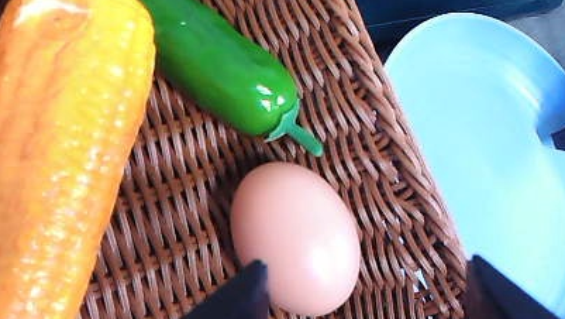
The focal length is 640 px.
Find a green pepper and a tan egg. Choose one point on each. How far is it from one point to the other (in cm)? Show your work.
Green pepper: pixel (206, 58), depth ≈ 23.6 cm
Tan egg: pixel (293, 223), depth ≈ 23.0 cm
Difference in the image plane ≈ 6.8 cm
Depth difference = 23.6 - 23.0 = 0.6 cm
Straight-line distance = sqrt(difference in the image plane^2 + depth difference^2) = sqrt(6.8^2 + 0.6^2) = 6.8 cm
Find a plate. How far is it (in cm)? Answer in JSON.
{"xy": [485, 96], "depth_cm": 39.1}
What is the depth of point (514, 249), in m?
0.366
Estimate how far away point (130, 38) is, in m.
0.204
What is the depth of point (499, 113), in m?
0.395
